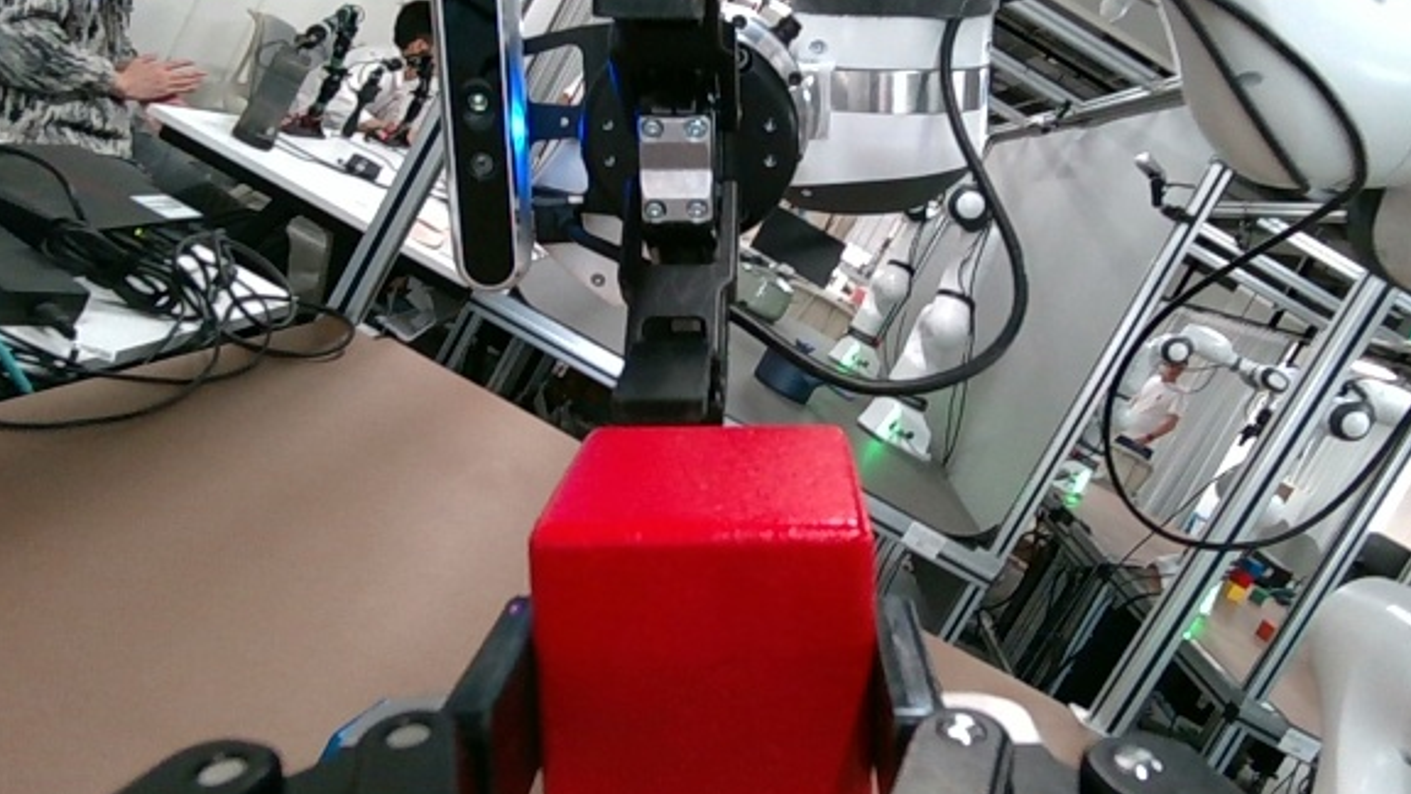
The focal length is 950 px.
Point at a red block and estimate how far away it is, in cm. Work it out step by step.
Location: (701, 557)
Edges: (534, 633), (874, 625)
Size in pixels = √((874 - 534)² + (633 - 625)²) = 340 px
True size ≈ 4.9 cm
Distance = focal length · true size / size in pixels = 950 · 4.9 / 340 = 13.7 cm
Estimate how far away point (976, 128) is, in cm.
44.8
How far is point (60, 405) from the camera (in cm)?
74.9
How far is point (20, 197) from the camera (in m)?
0.92
